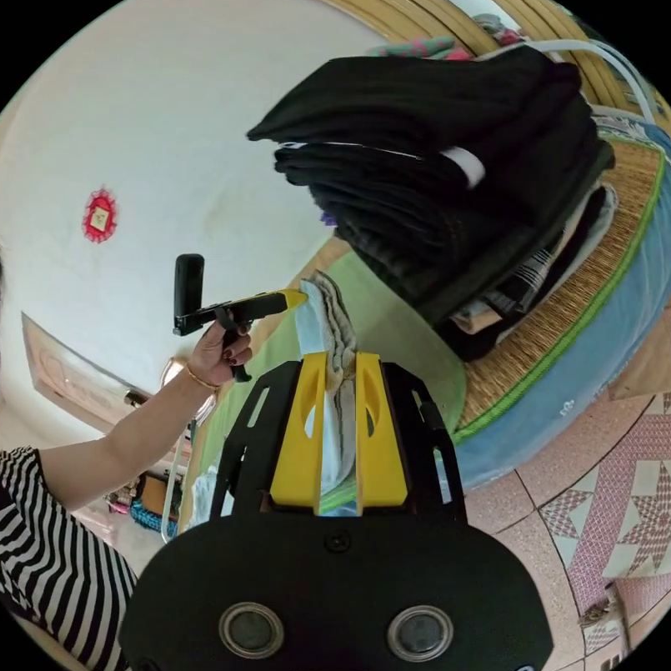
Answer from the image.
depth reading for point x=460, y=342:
276 millimeters
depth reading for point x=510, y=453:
249 millimeters
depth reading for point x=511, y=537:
440 millimeters
